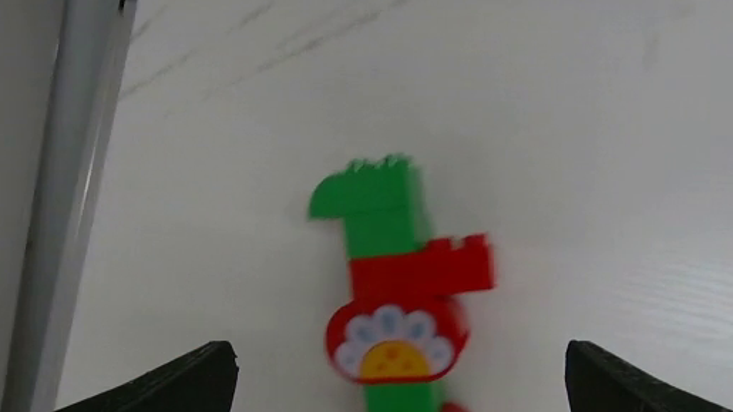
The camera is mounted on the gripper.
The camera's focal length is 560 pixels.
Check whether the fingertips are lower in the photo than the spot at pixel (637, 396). no
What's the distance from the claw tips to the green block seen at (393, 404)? 11.1 cm
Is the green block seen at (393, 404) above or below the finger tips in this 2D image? below
